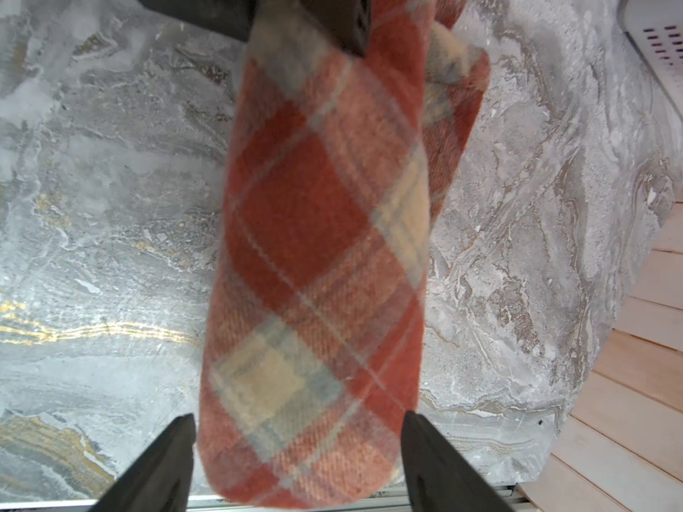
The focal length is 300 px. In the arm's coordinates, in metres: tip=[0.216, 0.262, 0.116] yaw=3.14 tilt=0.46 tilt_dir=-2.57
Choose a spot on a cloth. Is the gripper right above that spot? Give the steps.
Cloth: at (329, 355)
Spot straight below the gripper: (281, 385)
Gap right in the picture ≈ 0.019 m
Gap up in the picture ≈ 0.011 m
Picture right, in the arm's axes = (cos(yaw), sin(yaw)) = (cos(3.14), sin(3.14)) = (-1.000, 0.002)
Picture up, in the arm's axes = (-sin(yaw), cos(yaw)) = (-0.002, -1.000)
Move = gap right × picture right + gap up × picture up = 0.019 × (-1.000, 0.002) + 0.011 × (-0.002, -1.000) = (-0.019, -0.011) m
New position = tip + move = (0.216, 0.262) + (-0.019, -0.011) = (0.197, 0.251) m
Distance to move = √((-0.019)² + (-0.011)²) = 0.022 m
Lined up (within 0.02 m)? 0.022 ≥ 0.02, so no
